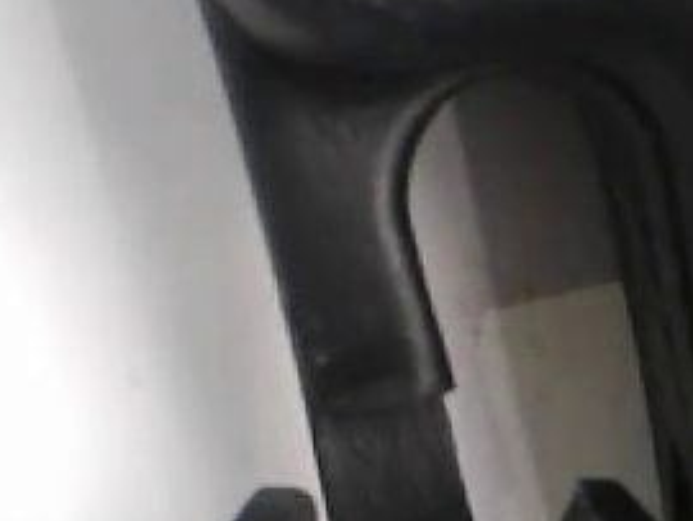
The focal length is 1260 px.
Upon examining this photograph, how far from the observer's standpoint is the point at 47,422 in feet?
0.535

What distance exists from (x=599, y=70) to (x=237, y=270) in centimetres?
6.5

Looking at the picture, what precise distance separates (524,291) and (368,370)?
4.8 cm

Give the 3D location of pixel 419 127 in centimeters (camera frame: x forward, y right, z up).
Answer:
(12.1, 0.7, 1.3)

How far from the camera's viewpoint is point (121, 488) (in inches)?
6.47

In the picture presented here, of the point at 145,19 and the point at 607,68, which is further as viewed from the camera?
the point at 145,19

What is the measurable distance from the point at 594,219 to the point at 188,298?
0.175 feet

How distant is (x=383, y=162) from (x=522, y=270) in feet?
0.163

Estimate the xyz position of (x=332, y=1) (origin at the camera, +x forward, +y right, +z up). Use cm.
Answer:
(10.2, -0.1, 2.1)

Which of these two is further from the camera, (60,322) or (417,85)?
(60,322)

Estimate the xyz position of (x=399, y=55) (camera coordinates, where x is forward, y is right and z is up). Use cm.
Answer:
(10.6, 0.4, 1.7)

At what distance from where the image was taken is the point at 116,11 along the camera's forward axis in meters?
0.159

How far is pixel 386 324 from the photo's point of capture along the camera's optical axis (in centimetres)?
12.1

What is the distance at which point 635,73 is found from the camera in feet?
0.360

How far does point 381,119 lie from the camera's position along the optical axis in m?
0.119

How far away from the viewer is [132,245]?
0.162 meters

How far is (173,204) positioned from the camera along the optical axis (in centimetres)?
16.1

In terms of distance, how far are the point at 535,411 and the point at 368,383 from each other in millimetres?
51

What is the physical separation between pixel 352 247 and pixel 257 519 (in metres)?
0.027

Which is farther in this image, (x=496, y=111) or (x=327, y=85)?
(x=496, y=111)

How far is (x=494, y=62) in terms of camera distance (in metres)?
0.110
